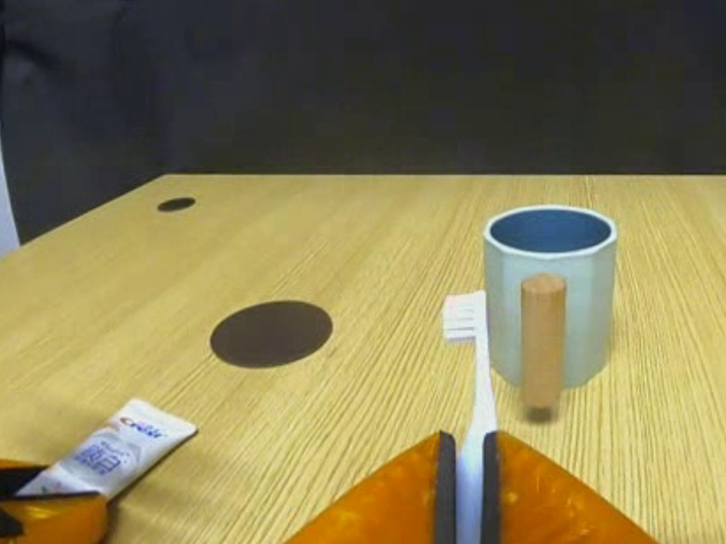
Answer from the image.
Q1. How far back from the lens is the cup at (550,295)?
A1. ~9.2 inches.

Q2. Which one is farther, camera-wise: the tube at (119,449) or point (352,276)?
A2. Point (352,276).

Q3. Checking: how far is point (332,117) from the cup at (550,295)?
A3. ~21.3 inches.

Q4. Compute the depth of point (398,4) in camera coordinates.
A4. ~22.9 inches.

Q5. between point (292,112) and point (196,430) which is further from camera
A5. Point (292,112).

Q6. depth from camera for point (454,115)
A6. ~25.4 inches.

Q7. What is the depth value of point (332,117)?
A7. ~27.7 inches.

